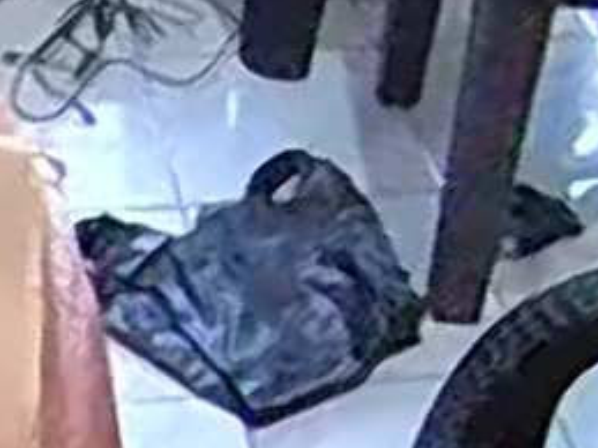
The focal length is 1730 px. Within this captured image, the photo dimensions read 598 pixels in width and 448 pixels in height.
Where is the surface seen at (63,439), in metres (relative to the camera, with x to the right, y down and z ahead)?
(-0.074, 0.067, 0.537)

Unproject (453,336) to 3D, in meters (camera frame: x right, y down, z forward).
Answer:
(0.156, 0.113, 1.745)

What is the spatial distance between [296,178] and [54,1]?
50.4 centimetres

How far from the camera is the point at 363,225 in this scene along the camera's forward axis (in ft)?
6.23

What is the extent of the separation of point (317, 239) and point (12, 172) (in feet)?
4.31

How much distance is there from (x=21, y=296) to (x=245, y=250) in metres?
1.31

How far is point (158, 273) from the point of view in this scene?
1.80 metres

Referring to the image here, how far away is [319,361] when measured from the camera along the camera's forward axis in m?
1.70

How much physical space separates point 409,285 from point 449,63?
28.0 cm

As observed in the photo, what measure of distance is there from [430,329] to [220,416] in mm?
235

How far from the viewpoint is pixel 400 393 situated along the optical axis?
1726 millimetres

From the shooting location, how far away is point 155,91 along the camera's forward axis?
84.92 inches

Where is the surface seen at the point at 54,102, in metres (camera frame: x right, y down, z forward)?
(-0.305, -0.151, 2.155)

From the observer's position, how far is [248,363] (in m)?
1.72

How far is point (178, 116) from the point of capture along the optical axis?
6.961 ft

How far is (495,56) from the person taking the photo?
186.8 cm

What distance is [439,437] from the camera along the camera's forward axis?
114.8cm
